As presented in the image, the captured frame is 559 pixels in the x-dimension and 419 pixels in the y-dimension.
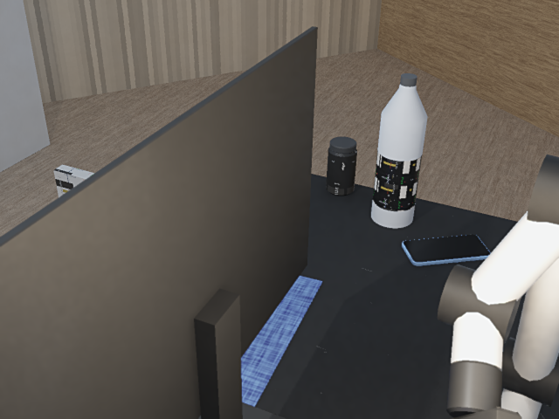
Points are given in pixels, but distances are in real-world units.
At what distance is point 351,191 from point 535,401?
70.9cm

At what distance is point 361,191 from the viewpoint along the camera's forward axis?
1474mm

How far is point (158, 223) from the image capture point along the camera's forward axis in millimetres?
572

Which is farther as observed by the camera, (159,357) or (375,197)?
(375,197)

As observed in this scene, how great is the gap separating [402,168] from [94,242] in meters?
0.88

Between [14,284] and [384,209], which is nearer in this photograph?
[14,284]

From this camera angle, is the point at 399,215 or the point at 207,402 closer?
the point at 207,402

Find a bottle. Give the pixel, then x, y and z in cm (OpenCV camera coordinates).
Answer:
(399, 156), at (23.2, -10.2, 126.2)

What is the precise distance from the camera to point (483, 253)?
1.26 m

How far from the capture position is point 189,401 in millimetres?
719

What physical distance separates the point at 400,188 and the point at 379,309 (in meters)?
0.28

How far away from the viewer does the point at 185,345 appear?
2.227ft

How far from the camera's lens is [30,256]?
431 millimetres

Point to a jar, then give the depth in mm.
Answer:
[341, 166], 1410 mm

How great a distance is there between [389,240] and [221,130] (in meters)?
0.74

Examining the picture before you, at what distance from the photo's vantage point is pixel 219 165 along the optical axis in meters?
0.66

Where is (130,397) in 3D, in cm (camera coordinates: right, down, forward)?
(-13.6, 17.2, 59.8)

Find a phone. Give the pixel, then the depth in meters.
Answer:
(445, 250), 1.268 meters

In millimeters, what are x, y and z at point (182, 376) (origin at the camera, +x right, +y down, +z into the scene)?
(-103, 176, 689)

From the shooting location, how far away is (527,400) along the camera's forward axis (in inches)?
32.66
